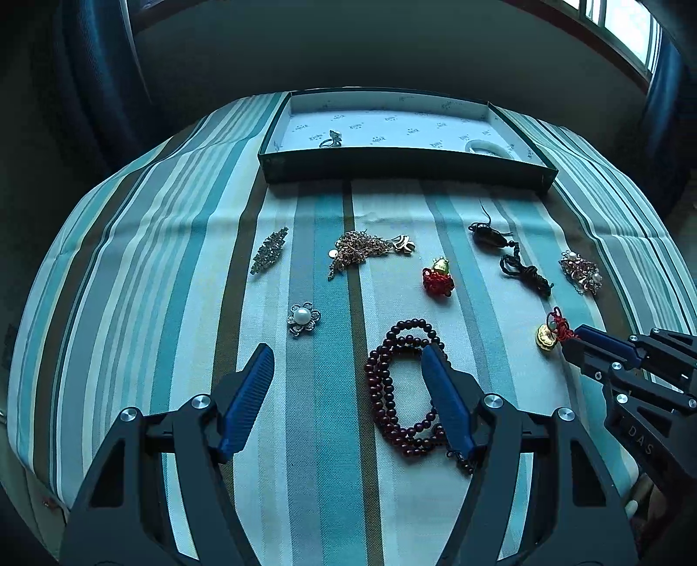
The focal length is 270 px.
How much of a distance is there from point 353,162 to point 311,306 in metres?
0.143

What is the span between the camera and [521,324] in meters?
0.162

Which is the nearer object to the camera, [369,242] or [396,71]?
[369,242]

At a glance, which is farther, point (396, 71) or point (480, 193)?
point (396, 71)

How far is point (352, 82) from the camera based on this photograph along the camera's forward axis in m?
0.622

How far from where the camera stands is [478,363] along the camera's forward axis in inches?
5.88

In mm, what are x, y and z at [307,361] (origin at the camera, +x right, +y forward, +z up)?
(-24, 154, -47)

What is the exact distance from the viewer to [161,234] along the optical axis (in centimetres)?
21.6

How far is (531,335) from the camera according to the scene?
157mm

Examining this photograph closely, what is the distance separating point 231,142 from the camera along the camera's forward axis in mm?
313

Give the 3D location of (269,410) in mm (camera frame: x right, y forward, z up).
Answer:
(-45, 137, -74)

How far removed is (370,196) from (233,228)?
0.125 meters

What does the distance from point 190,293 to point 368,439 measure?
16.2 centimetres

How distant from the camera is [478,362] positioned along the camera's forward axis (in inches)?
5.90

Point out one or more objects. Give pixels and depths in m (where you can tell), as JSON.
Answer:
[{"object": "dark red bead bracelet", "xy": [377, 387]}, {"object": "ring", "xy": [331, 139]}, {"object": "small red knot charm", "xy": [438, 279], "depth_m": 0.169}, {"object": "white bangle", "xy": [488, 148]}, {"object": "striped cloth", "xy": [174, 270], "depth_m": 0.193}, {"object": "gold chain", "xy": [362, 249]}]

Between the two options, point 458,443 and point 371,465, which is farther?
point 371,465

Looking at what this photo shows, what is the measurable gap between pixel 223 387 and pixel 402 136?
0.330 metres

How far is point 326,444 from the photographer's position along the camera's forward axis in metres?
0.127
